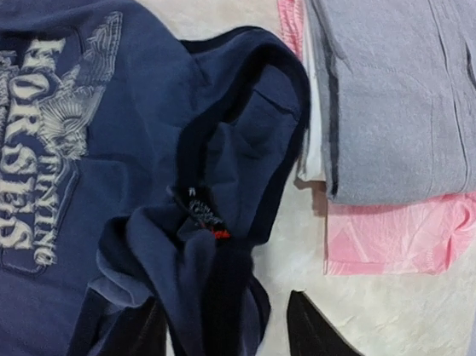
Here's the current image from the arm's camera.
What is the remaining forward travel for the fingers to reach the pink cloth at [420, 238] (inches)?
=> 3.9 in
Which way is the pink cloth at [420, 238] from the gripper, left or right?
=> right
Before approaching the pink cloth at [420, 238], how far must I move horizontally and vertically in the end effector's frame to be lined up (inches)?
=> right 6.9 in, then down 2.6 in
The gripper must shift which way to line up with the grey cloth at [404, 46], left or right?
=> right
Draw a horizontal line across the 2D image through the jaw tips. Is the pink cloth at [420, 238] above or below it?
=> above
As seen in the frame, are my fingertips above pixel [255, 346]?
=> yes
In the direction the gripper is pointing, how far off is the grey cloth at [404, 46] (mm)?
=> 131 mm
